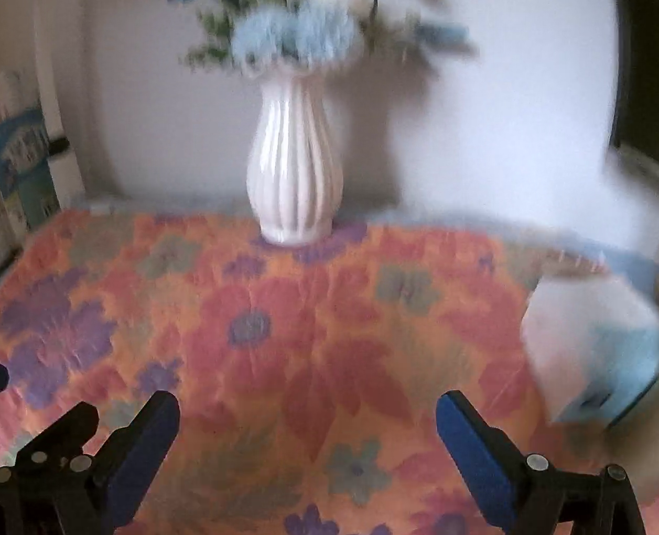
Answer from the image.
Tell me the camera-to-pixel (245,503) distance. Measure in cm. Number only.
11
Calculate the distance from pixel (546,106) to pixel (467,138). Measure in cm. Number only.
12
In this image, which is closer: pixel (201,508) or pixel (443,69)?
pixel (201,508)
